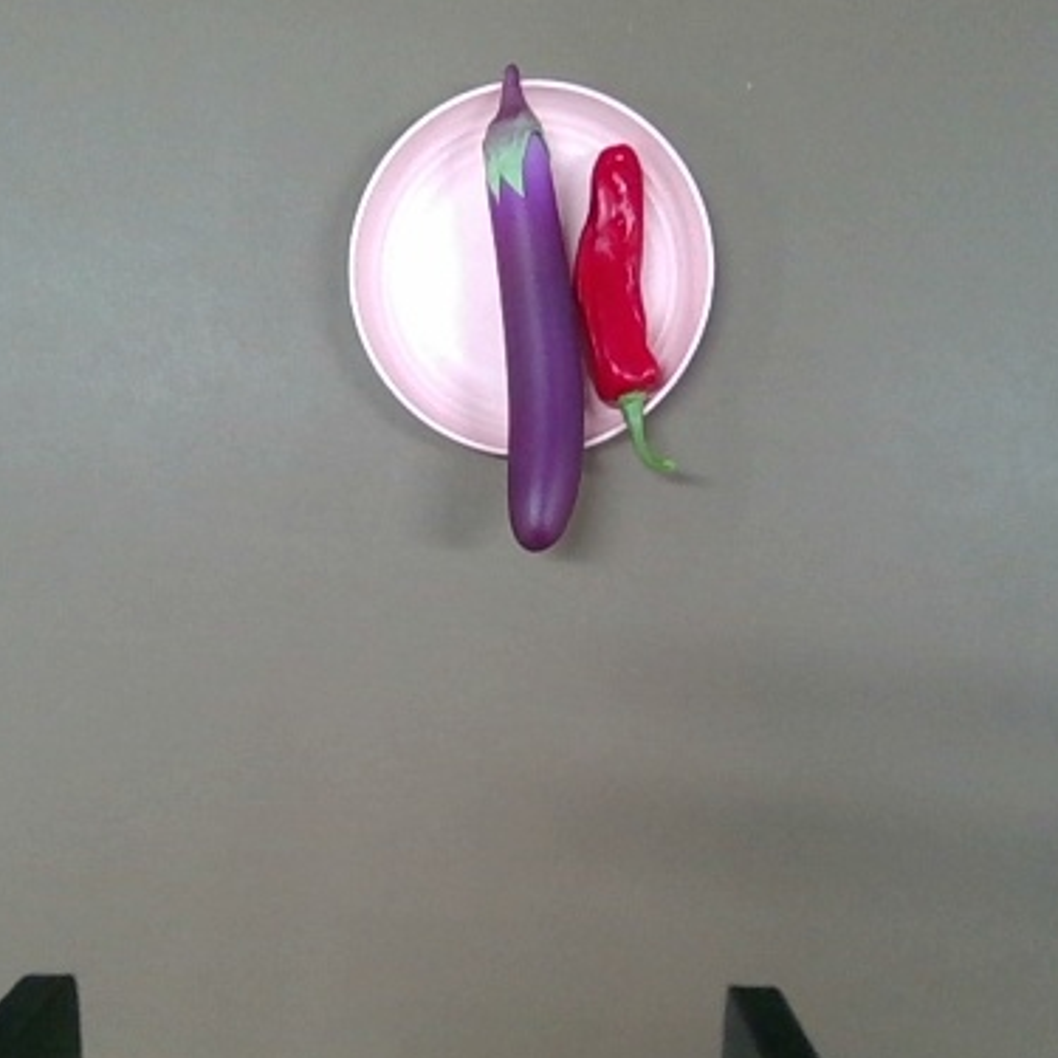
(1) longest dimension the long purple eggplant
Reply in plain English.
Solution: The longest visible dimension of the long purple eggplant is 9.7 in.
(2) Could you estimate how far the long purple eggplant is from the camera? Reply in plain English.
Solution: The distance between the lens and the long purple eggplant is 22.3 in.
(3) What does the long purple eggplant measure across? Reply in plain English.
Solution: Width-wise, the long purple eggplant comes in at 1.4 in.
